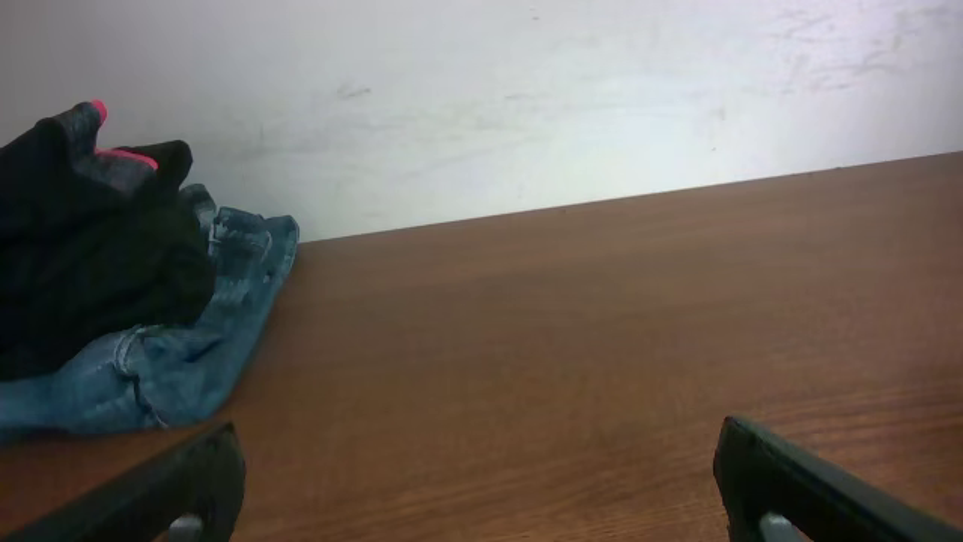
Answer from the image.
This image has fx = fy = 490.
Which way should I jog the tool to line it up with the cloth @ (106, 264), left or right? left
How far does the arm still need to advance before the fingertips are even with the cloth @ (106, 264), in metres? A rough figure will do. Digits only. 0.24
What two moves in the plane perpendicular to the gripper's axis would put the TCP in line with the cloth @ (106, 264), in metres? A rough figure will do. 0.27 to the left / 0.08 down
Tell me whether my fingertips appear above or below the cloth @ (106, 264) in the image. below
